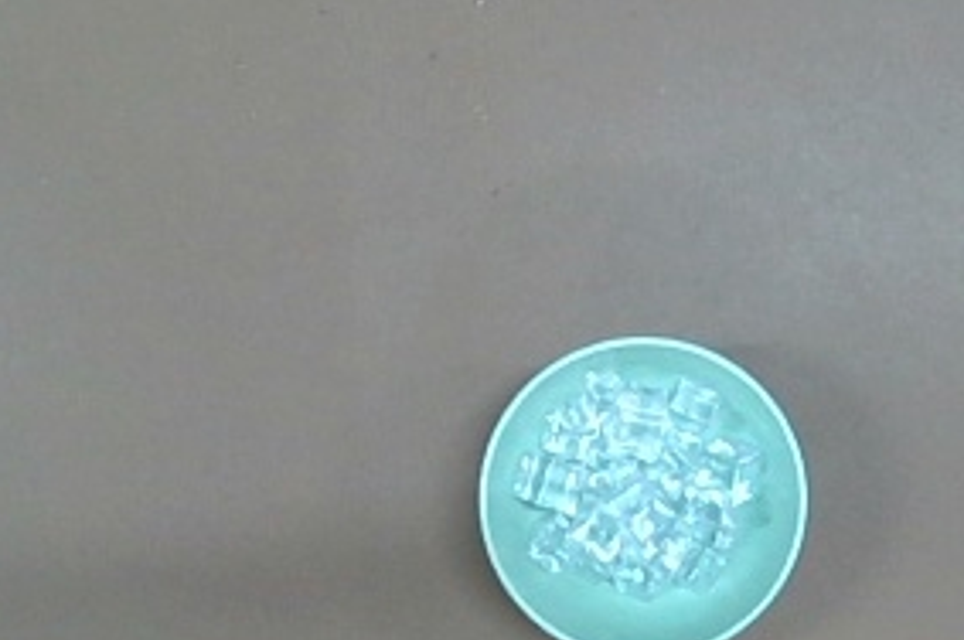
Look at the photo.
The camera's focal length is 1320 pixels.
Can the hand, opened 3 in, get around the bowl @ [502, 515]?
no
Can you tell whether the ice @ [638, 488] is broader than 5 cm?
yes
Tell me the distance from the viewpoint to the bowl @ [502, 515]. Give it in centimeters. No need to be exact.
about 56 cm
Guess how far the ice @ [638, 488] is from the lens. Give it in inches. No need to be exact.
about 22 in
